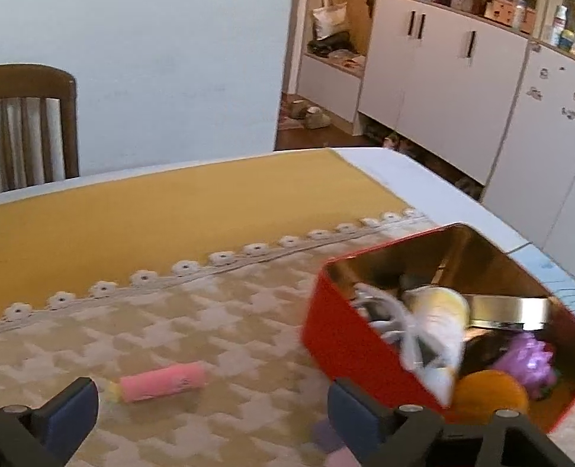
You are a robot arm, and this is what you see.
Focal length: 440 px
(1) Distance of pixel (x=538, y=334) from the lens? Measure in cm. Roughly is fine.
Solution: 34
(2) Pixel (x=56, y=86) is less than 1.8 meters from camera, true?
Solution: yes
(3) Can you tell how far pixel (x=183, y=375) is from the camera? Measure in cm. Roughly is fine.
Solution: 26
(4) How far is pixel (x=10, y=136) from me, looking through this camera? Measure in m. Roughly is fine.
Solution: 0.90
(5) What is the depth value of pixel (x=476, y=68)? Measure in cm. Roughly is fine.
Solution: 198
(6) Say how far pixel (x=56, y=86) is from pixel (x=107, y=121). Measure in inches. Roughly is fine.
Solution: 11
